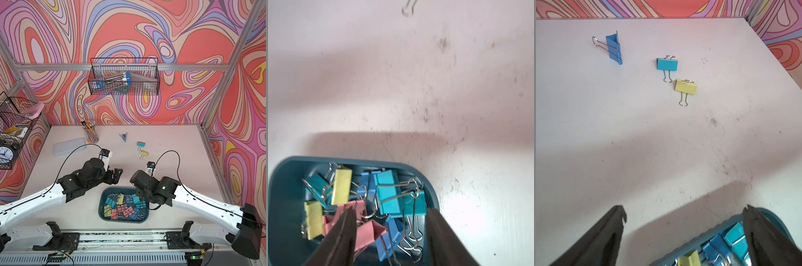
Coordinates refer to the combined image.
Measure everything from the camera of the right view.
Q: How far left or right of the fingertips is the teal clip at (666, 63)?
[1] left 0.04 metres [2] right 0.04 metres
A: 1
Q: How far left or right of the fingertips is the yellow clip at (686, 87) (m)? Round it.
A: right 0.01 metres
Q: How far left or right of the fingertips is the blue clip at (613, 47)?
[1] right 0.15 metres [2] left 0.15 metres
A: 2
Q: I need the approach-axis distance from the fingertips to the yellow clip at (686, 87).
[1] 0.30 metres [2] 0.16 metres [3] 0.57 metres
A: 1
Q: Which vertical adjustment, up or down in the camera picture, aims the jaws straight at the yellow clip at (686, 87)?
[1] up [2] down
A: 1
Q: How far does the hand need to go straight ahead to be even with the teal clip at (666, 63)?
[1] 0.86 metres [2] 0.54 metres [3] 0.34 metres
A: 3
